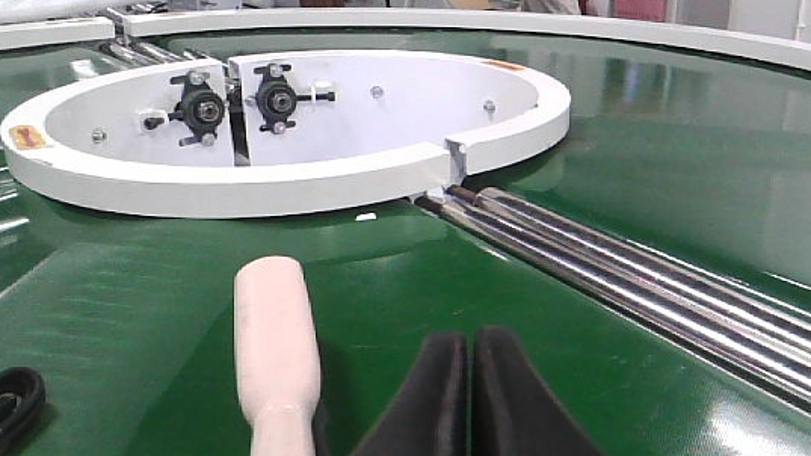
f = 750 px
Input: fingertips—the broom at [275, 375] distance? Give it in cm. No need to be exact. Tell me briefly.
Output: The gap between the jaw tips and the broom at [275, 375] is about 23 centimeters.
